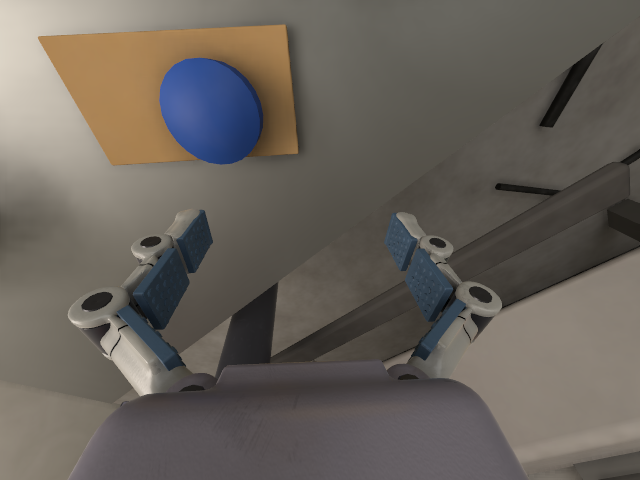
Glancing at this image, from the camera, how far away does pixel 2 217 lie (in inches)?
12.64

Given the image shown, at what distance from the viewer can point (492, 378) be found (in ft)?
1.516

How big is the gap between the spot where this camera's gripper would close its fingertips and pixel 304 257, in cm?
26.5

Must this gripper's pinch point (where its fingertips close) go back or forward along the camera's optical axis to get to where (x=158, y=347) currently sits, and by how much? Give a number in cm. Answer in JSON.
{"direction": "back", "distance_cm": 7.4}

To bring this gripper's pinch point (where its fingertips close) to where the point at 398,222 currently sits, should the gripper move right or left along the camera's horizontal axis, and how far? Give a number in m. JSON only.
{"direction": "right", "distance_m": 0.055}

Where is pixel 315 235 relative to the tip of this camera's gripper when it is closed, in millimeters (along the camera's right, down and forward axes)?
(4, 1, 235)

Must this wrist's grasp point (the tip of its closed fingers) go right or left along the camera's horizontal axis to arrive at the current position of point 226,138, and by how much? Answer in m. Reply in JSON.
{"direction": "left", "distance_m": 0.083}

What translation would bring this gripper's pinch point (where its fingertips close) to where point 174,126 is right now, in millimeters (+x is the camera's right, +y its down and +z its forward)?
(-133, -104, 89)

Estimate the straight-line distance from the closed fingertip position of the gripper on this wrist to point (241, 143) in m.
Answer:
0.156

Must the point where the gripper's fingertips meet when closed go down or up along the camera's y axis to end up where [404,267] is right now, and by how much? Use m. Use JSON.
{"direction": "down", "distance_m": 0.023}

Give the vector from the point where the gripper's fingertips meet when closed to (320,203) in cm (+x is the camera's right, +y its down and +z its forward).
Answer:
(1.2, -4.6, 20.2)

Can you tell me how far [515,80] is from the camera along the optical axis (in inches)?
10.41

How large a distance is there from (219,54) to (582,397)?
700mm

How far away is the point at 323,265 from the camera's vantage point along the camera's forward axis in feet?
4.749

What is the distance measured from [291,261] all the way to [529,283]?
206.0 cm

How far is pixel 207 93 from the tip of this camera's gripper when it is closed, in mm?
169

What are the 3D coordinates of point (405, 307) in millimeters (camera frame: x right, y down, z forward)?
(206, 162, 555)

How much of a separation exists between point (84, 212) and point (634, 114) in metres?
1.945

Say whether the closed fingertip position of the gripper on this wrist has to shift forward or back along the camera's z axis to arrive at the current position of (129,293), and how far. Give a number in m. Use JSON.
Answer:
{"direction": "back", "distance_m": 0.055}

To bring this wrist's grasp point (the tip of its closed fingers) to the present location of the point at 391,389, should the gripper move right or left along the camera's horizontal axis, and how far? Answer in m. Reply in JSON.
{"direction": "right", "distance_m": 0.026}
